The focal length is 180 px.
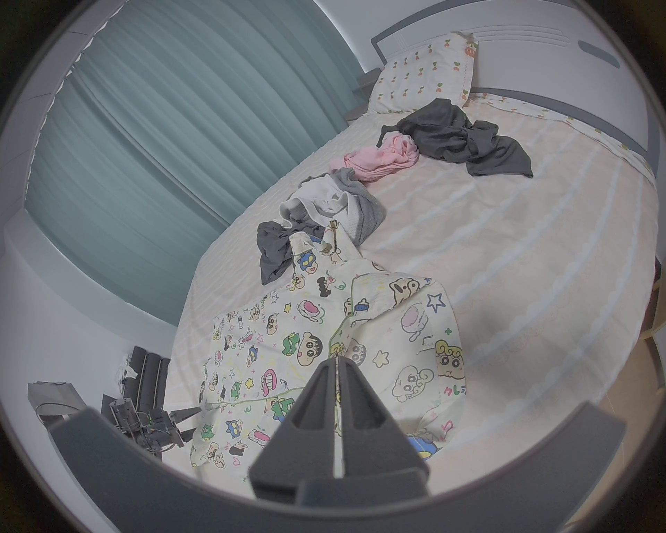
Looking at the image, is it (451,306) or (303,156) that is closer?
(451,306)

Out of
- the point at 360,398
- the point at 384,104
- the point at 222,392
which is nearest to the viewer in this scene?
the point at 360,398

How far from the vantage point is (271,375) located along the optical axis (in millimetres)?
293

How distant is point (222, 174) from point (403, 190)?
1.361 metres

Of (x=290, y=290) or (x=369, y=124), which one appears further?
(x=369, y=124)

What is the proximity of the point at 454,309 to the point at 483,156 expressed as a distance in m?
0.311

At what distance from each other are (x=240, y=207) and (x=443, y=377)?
1598 mm

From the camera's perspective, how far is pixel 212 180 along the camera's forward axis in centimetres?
113.6

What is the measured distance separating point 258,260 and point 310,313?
0.355m

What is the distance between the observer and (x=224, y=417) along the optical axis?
0.949 ft

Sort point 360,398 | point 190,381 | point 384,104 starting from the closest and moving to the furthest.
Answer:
1. point 360,398
2. point 190,381
3. point 384,104

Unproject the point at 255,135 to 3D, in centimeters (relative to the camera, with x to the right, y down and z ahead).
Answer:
(-56.1, -95.0, 106.3)

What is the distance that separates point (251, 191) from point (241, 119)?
557 mm

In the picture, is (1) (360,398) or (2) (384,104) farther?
(2) (384,104)

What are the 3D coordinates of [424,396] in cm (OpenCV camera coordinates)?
(10.5, 14.8, 16.5)

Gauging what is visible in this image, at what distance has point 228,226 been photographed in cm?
139.5

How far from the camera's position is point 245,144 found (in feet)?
3.536

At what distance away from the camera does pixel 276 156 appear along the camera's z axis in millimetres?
1212

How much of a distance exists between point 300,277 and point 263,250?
0.168 m

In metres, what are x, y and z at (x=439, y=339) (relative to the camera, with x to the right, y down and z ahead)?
(0.128, 0.087, 0.187)

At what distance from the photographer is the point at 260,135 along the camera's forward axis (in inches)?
42.32

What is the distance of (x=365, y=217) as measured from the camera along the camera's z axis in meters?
0.340

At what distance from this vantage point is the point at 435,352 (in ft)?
0.596
